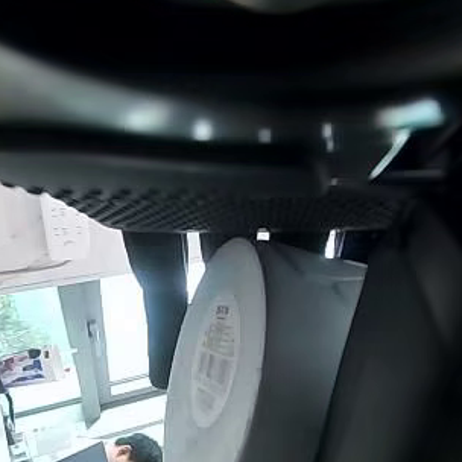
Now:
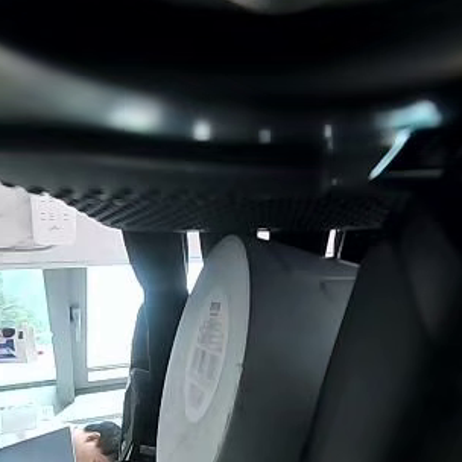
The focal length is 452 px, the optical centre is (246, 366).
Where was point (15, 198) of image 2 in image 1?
[28, 215]
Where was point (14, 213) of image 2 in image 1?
[28, 232]
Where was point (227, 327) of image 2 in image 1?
moved
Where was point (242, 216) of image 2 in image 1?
on the gripper
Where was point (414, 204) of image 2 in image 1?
on the gripper
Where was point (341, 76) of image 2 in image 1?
on the gripper
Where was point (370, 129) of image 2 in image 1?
on the gripper
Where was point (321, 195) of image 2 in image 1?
on the gripper
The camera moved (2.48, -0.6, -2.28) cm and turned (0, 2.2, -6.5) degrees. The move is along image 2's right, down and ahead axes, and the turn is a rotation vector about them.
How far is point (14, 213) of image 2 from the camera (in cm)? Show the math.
Same point in image 1: (28, 232)
Lens distortion: small
Without the rotation = (28, 232) rotated by (0, -2.2, 6.5) degrees = (23, 204)
Parallax in x = 23 - 14 = 9 px, too small to triangulate
Depth: about 83.6 cm
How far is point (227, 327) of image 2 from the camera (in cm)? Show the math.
Same point in image 1: it moved, so can't triangulate
Depth: about 7.8 cm
